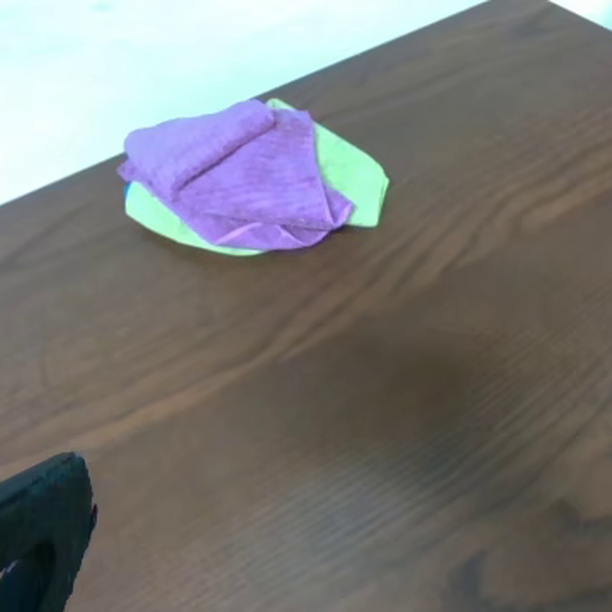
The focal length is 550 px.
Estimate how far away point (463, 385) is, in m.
0.377
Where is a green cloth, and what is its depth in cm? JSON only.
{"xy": [352, 172], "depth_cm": 48.5}
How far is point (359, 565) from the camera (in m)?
0.316
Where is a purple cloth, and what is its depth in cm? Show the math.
Location: (225, 164)
Edge pixels: (217, 114), (250, 247)
Apparent size = sqrt((250 - 217)^2 + (247 - 114)^2) = 137 px
Actual size ≈ 12.2 cm
Distance = focal length * actual size / apparent size = 550 * 12.2 / 137 = 49.0 cm
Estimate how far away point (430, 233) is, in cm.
46.7
